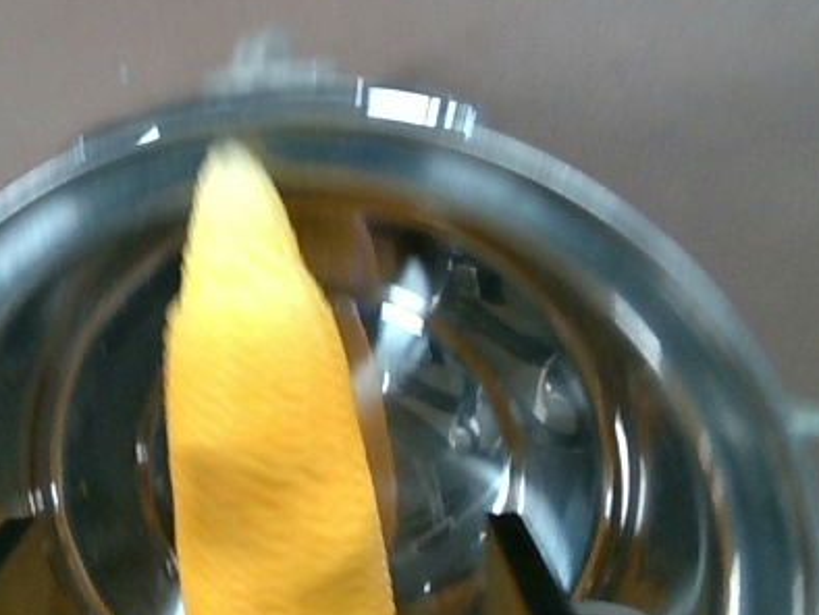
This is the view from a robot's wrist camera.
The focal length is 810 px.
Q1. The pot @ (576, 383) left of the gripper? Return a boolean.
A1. false

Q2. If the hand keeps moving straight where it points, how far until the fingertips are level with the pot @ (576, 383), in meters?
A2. 0.048

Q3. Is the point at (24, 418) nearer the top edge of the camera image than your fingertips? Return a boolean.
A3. true

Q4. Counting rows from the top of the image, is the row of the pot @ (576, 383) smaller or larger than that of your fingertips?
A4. smaller

